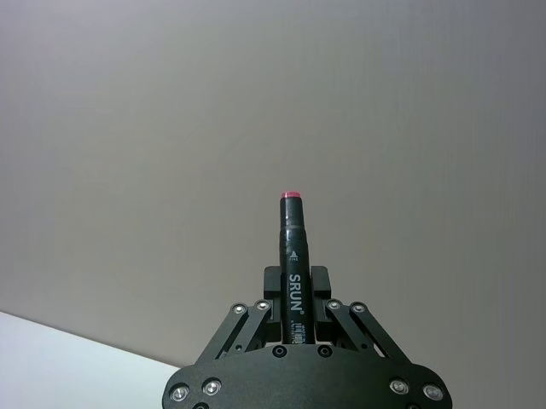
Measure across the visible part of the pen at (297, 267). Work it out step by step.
Actual size ≈ 1.4 cm
Opposite edges: (280, 268), (308, 267)
Apparent size = √((308 - 280)² + (268 - 267)²) = 28 px
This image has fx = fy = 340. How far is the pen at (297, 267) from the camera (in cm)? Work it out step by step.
Distance from the camera = focal length × actual size / apparent size = 340 × 1.4 / 28 = 17.0 cm
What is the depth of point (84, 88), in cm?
47.5
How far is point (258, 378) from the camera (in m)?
0.11
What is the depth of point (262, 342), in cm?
14.2
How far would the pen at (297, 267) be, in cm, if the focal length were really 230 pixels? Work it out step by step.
Distance from the camera = focal length × actual size / apparent size = 230 × 1.4 / 28 = 11.5 cm
